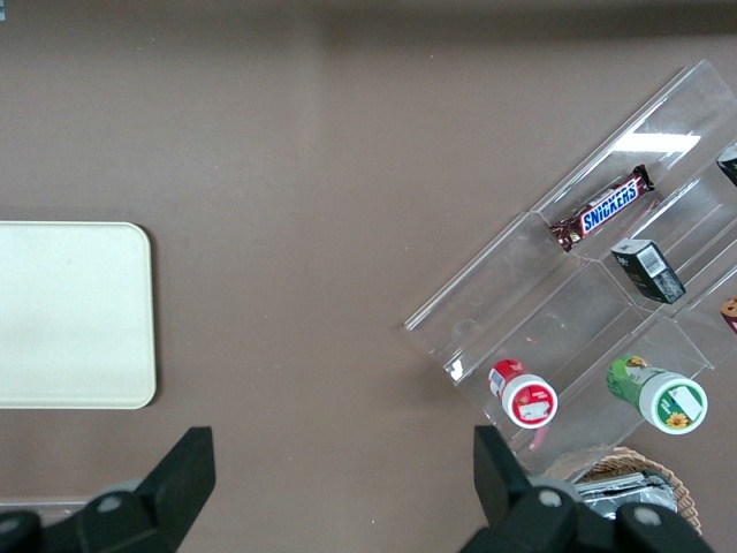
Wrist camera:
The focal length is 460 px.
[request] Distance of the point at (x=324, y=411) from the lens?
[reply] Approximately 0.631 m.
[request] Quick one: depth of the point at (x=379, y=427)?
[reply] Estimated at 0.632 m.
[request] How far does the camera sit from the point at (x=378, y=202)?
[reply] The point at (x=378, y=202) sits about 0.605 m away.
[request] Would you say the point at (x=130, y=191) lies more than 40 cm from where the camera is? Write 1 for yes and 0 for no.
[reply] 1
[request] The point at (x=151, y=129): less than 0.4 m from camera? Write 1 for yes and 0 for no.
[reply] 0
